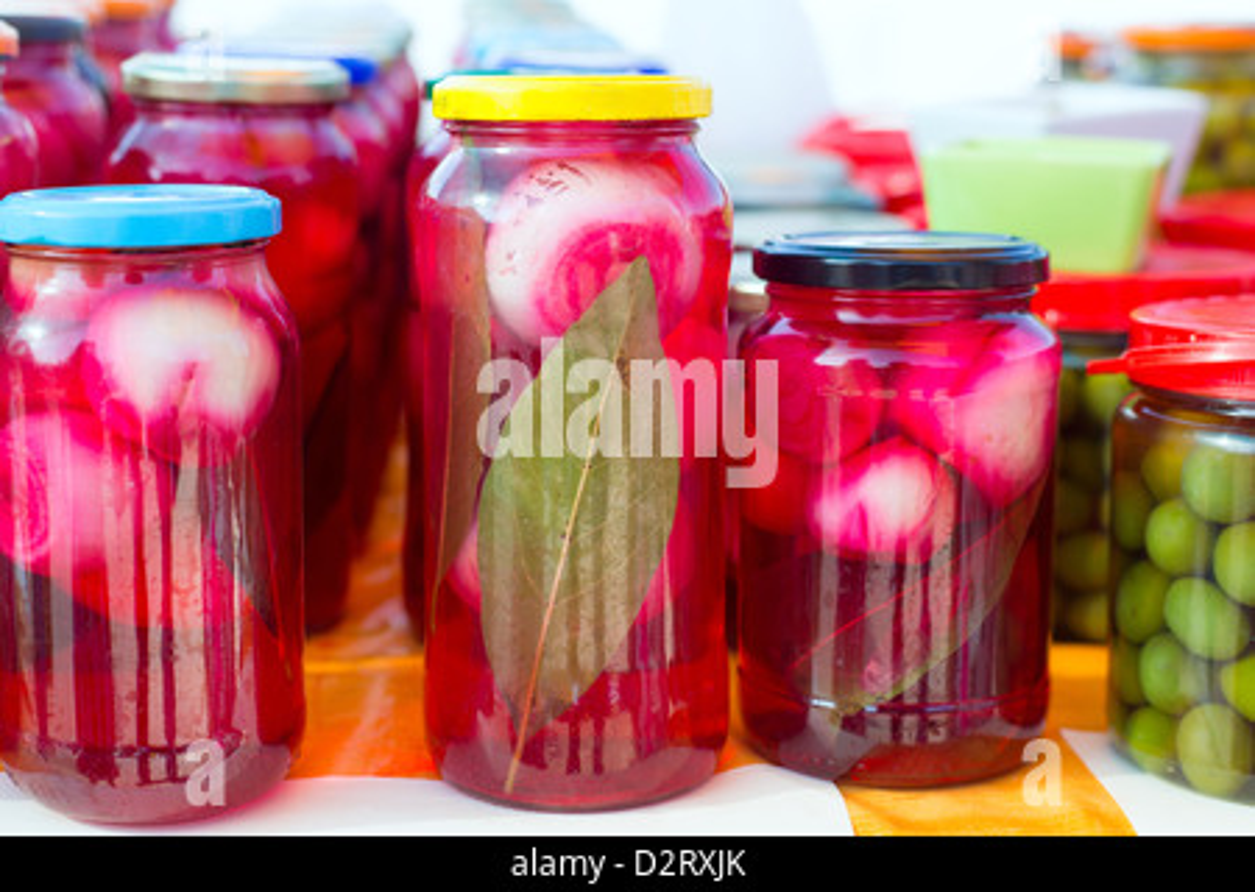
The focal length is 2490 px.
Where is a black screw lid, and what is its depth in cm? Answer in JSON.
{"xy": [902, 260], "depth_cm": 65.7}
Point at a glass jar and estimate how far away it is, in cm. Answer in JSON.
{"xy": [573, 494], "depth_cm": 64.7}
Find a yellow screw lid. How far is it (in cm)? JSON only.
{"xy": [570, 98], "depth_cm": 63.0}
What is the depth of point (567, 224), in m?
0.636
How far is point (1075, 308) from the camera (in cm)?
79.6
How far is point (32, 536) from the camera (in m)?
0.639
